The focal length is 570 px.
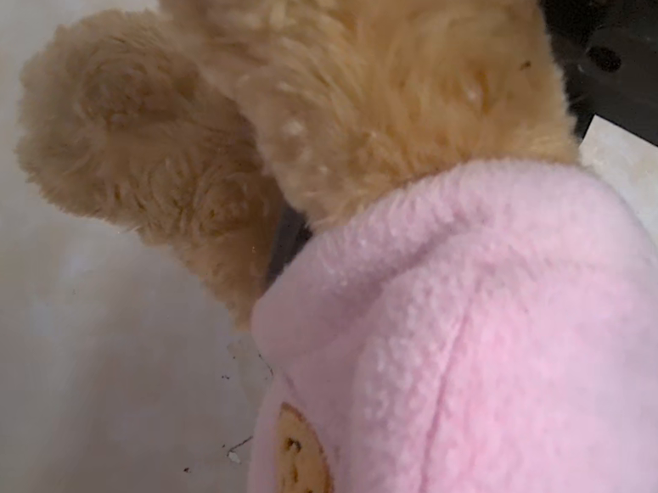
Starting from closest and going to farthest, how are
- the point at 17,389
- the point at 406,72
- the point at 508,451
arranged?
the point at 508,451, the point at 406,72, the point at 17,389

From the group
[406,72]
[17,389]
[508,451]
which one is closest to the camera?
[508,451]

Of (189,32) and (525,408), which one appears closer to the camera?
(525,408)

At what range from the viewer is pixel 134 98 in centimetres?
12.4

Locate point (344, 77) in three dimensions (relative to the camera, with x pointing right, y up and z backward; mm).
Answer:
(3, 22, -79)

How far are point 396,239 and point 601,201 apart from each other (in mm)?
29

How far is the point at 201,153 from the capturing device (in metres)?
0.126

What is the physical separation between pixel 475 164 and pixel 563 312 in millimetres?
24

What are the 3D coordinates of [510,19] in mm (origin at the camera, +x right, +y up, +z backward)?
(27, 32, -80)

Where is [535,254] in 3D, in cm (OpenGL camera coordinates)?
(2.7, -0.1, -6.9)

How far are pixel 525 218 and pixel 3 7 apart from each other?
0.439 metres

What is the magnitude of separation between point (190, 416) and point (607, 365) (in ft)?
0.876

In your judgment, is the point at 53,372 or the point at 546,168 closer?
the point at 546,168

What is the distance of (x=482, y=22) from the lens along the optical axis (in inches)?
3.11

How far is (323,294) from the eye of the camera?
0.084 m

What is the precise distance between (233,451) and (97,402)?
0.233ft

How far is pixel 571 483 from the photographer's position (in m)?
0.058

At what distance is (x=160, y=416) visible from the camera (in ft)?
1.008

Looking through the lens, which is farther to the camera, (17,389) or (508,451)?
(17,389)

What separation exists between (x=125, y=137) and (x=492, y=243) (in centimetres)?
8.4

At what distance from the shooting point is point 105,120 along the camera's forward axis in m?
0.125

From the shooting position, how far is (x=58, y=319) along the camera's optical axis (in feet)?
1.094

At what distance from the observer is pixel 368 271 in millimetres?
80
